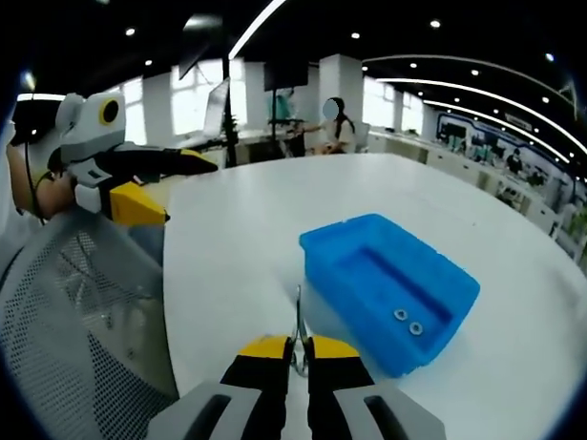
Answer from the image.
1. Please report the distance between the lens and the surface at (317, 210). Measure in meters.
The depth is 0.378 meters.
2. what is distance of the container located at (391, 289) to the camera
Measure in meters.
It's 0.200 meters away.
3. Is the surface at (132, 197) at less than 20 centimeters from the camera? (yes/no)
yes
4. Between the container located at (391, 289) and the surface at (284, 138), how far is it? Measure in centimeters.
Straight line: 211.2 centimeters.
